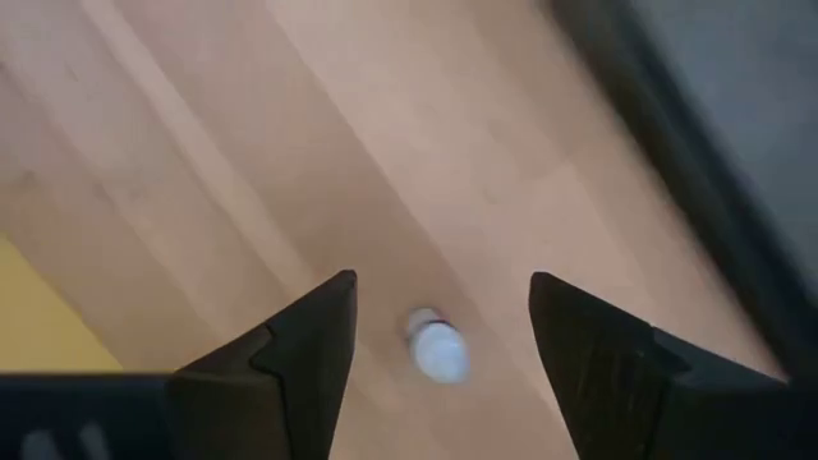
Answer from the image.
Q1. What's the straight-line gap from fingertip to the white cap near column 439, row 344?
A1. 3.8cm

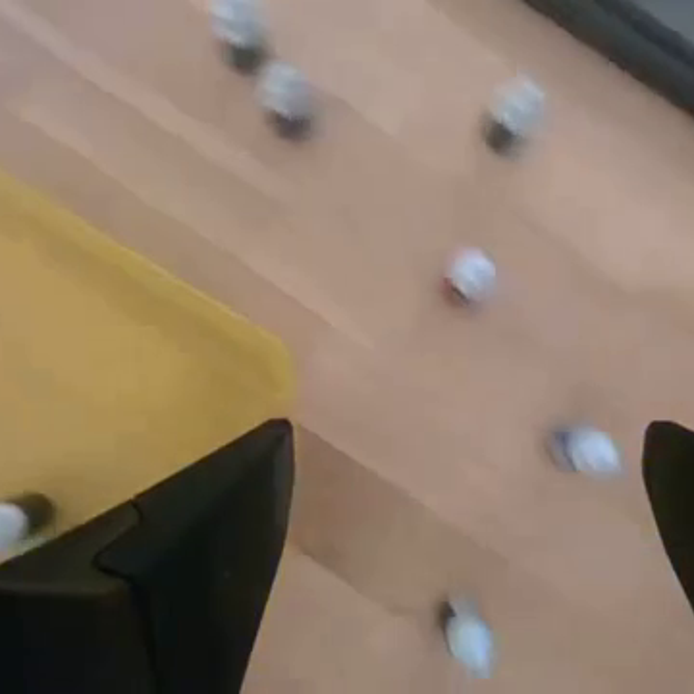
Q2. What's the straight-line gap from fingertip to the yellow tray near column 27, row 365?
A2. 24.9cm

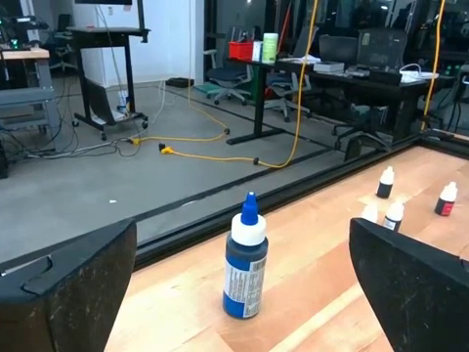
Q3. What's the straight-line gap from fingertip to the blue-capped bottle near column 246, row 241?
A3. 13.8cm

